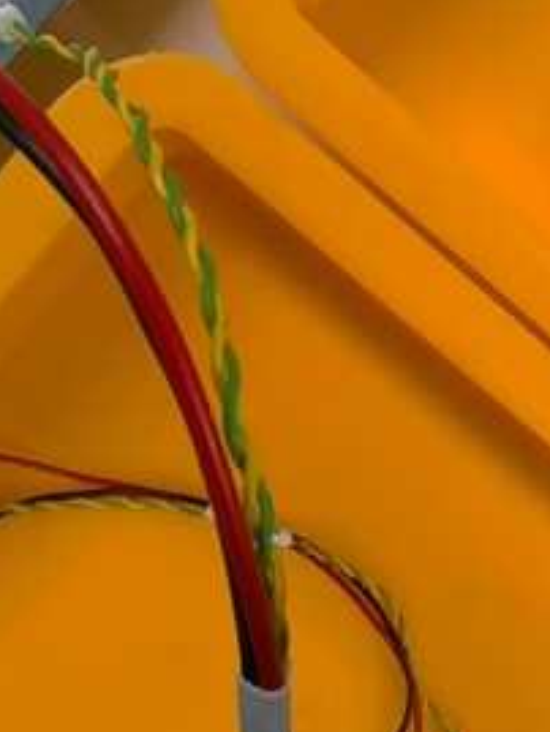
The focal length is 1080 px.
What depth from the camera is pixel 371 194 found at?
0.216m

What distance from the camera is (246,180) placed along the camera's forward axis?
0.212 metres

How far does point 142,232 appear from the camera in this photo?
278 millimetres

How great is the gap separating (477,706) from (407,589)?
4.0 centimetres

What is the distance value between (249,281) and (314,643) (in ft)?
0.334

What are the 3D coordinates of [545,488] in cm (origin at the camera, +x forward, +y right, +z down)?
(29.4, 7.3, 3.3)

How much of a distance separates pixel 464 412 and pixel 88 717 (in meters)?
0.134

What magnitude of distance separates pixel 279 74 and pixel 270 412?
0.106m

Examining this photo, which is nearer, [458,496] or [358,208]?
[358,208]

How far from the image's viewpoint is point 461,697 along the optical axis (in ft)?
1.002

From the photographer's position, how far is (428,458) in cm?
29.1

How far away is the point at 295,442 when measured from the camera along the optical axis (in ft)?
0.951

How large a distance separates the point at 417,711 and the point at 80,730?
0.094 m

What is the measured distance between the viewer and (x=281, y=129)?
0.210m

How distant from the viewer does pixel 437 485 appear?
293 millimetres

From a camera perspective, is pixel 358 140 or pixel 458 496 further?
pixel 458 496

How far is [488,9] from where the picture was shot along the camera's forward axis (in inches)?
10.55

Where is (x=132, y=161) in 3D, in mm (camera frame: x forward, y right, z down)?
(222, -30, -43)

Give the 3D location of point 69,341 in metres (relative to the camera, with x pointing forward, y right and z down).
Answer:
(0.284, -0.054, -0.007)

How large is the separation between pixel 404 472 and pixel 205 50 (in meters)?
0.123

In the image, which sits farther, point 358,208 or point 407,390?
point 407,390
